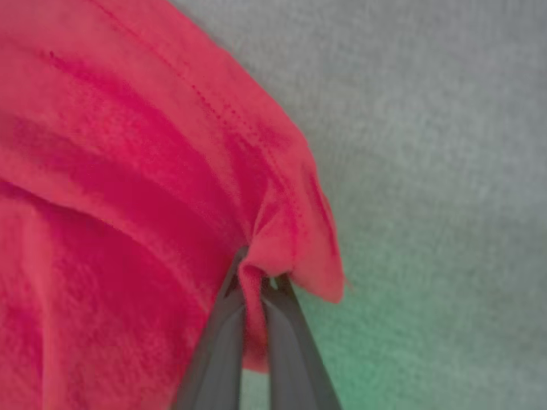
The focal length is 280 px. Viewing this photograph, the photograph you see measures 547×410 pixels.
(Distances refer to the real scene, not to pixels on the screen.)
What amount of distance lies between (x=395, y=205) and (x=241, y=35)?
95mm

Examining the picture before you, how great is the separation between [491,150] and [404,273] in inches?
2.39

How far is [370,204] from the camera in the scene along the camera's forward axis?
4.53 inches

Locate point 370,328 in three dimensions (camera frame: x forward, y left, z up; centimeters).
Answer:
(11.4, -3.8, -4.9)

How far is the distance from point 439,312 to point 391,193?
5.0cm

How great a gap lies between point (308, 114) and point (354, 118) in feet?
0.061

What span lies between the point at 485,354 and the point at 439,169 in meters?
0.076

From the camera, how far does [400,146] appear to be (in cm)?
11.6

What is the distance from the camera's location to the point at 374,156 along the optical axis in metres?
0.116

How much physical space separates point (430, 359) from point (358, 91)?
0.111m

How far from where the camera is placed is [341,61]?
0.385 feet

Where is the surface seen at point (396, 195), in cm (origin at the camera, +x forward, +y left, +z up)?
(11.5, -4.8, 0.4)

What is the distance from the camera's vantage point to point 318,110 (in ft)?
0.380

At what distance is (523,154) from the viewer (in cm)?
11.7

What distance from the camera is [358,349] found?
0.375ft

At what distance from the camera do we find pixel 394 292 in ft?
0.375

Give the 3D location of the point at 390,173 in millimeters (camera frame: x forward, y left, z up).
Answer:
(116, -46, 12)

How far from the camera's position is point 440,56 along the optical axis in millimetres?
118
